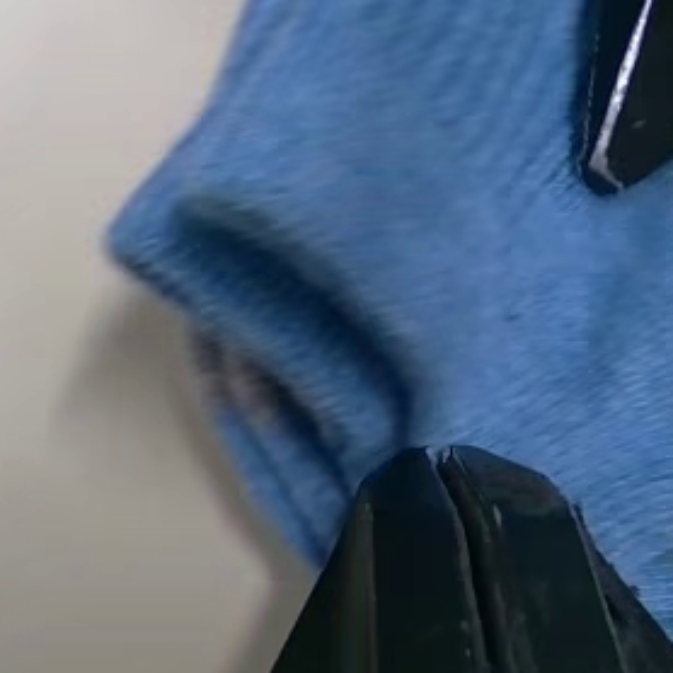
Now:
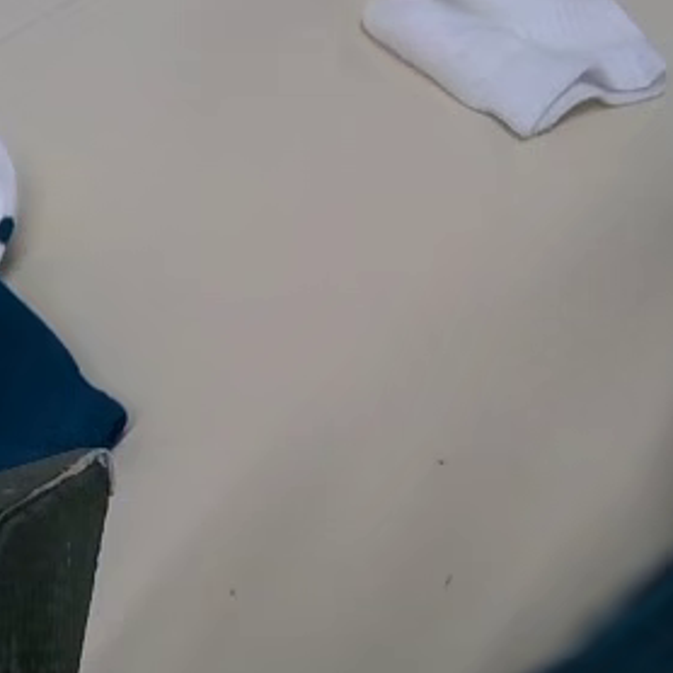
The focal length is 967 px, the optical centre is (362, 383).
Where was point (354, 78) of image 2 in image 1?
out of view
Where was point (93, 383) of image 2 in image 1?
out of view
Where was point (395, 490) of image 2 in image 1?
out of view
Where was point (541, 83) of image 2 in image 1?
out of view
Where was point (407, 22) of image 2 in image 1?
out of view
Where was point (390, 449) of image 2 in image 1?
out of view
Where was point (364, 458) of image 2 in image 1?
out of view
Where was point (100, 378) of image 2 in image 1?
out of view
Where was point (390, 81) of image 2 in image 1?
out of view
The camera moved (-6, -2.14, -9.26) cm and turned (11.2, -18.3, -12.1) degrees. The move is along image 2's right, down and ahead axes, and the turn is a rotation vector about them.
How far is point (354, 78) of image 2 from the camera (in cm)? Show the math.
Match in image 1: out of view, so can't triangulate
Depth ≈ 30.9 cm
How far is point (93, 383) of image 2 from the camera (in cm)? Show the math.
Match in image 1: out of view, so can't triangulate
Depth ≈ 22.4 cm
